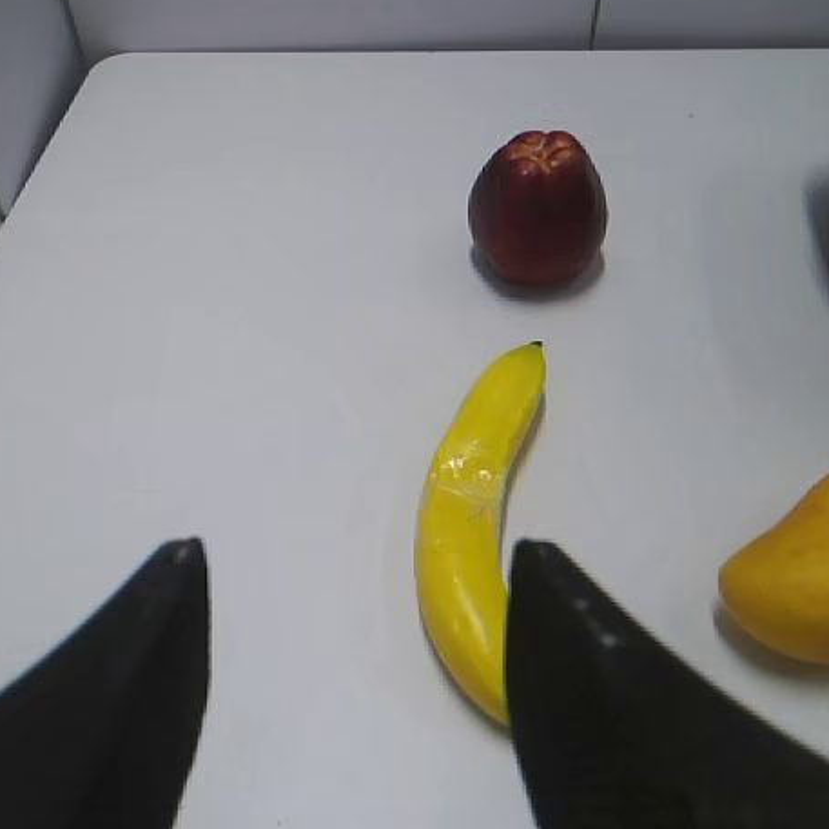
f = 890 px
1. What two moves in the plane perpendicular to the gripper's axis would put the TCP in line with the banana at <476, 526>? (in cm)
right by 5.4 cm, down by 12.2 cm
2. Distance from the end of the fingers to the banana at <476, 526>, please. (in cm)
26.5 cm
